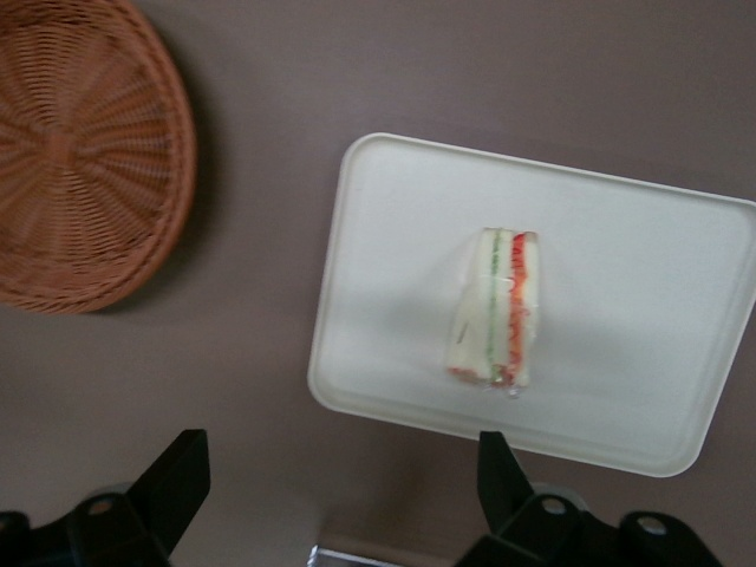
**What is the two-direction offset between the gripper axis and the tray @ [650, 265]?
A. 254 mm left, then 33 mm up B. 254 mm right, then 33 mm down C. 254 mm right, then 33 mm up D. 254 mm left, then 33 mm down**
C. 254 mm right, then 33 mm up

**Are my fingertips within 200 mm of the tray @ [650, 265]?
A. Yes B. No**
B. No

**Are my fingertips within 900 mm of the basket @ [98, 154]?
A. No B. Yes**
B. Yes

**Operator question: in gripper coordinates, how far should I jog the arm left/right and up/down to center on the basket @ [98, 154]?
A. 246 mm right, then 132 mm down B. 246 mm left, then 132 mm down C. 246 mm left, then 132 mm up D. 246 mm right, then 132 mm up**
C. 246 mm left, then 132 mm up

